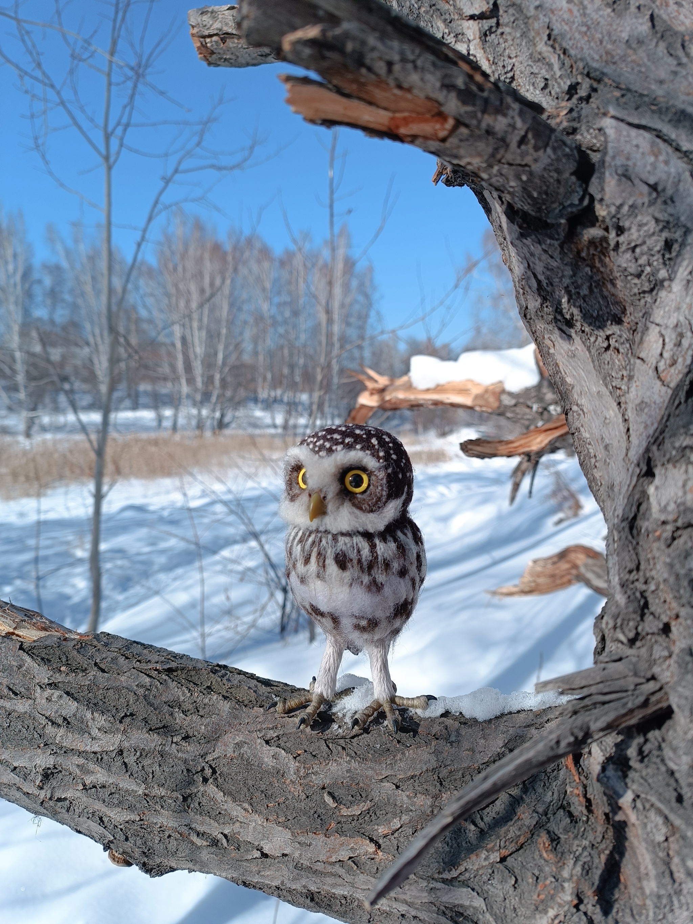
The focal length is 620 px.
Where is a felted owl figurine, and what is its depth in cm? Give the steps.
Location: (352, 554)
Edge pixels: (347, 424), (360, 726)
Apparent span = √((360 - 347)² + (726 - 424)²) = 302 px
Physical span ≈ 19.7 cm
Distance = focal length × physical span / apparent span = 620 × 19.7 / 302 = 40.4 cm
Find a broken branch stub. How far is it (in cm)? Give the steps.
Location: (545, 749)
Edge pixels: (368, 896), (645, 672)
Apparent span = √((645 - 368)² + (896 - 672)²) = 356 px
Physical span ≈ 15.1 cm
Distance = focal length × physical span / apparent span = 620 × 15.1 / 356 = 26.3 cm
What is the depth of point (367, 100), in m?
0.225
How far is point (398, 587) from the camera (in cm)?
41.0
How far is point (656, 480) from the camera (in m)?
0.283
